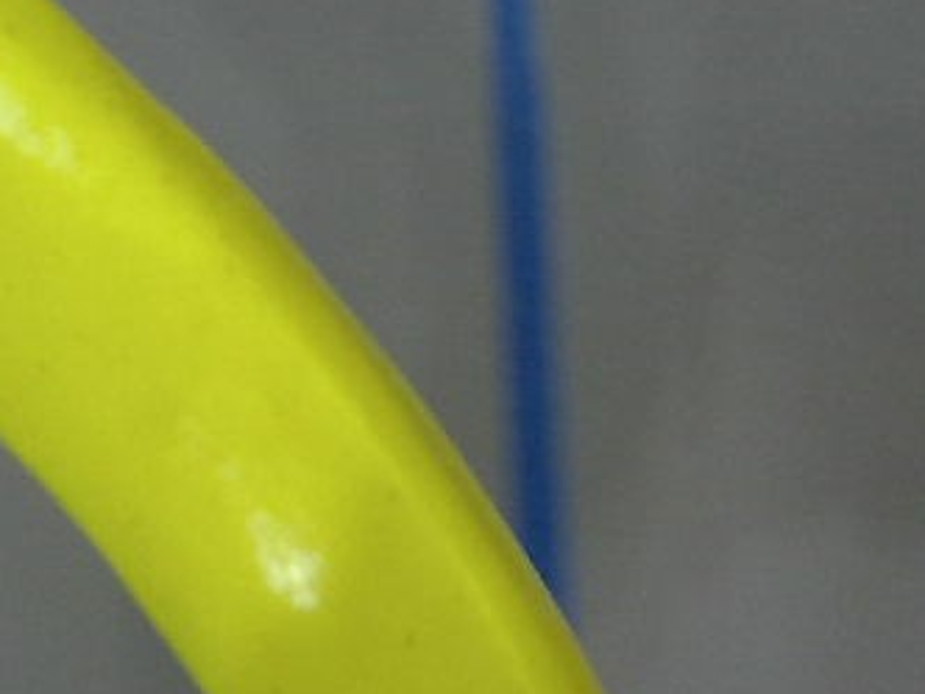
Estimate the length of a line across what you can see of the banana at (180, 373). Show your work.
Real span ≈ 3.4 cm
Edges: (43, 481), (311, 272)
Span in the image = √((311 − 43)² + (481 − 272)²) = 340 px
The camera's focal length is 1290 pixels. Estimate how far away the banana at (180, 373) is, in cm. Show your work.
Distance from the camera = focal length × real span ÷ span in the image = 1290 × 3.4 ÷ 340 = 12.9 cm
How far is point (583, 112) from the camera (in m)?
0.238
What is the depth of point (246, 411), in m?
0.122
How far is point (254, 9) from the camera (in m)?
0.263
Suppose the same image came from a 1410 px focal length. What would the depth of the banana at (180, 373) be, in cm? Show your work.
Distance from the camera = focal length × real span ÷ span in the image = 1410 × 3.4 ÷ 340 = 14.1 cm
